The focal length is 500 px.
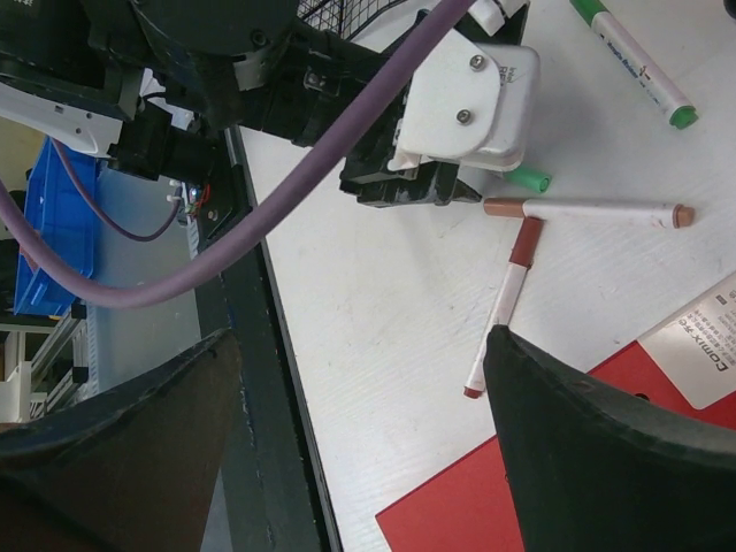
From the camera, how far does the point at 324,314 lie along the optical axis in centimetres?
44.9

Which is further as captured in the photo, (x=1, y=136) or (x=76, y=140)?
(x=1, y=136)

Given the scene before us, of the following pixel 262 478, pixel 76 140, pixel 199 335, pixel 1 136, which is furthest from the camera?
pixel 1 136

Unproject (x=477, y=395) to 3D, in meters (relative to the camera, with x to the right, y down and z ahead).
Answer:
(0.072, 0.078, 0.326)

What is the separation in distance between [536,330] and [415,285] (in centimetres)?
10.3

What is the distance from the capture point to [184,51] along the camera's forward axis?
0.548 feet

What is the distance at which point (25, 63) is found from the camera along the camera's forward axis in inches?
8.16

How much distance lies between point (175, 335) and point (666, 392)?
567 mm

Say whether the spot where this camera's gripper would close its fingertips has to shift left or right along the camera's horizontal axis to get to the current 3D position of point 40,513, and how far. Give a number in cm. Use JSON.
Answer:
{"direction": "left", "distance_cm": 3.7}

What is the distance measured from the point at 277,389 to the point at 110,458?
41.8cm

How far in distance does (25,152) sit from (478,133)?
11.111 feet

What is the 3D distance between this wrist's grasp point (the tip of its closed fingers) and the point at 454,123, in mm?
90

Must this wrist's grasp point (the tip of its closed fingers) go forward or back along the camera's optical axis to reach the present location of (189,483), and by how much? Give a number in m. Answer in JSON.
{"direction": "back", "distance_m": 0.043}

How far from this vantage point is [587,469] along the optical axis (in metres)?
0.081

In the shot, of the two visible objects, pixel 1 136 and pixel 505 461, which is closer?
pixel 505 461

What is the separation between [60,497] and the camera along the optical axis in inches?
2.44

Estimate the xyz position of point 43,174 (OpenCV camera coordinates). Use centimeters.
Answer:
(-70.1, -21.9, 106.0)

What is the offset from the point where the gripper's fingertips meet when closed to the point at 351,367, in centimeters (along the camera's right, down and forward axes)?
(-1.2, 5.7, 26.6)

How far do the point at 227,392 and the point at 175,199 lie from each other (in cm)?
61.7

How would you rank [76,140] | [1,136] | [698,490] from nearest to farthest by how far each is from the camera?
[698,490] → [76,140] → [1,136]

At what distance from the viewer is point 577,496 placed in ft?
0.278

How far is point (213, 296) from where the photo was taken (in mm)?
589

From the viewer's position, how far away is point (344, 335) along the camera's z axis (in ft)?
1.399

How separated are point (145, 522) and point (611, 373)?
241 mm

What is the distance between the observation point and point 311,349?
0.453 meters

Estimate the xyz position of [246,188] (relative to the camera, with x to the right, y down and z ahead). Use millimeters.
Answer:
(-144, -104, 588)

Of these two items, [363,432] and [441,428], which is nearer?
[441,428]
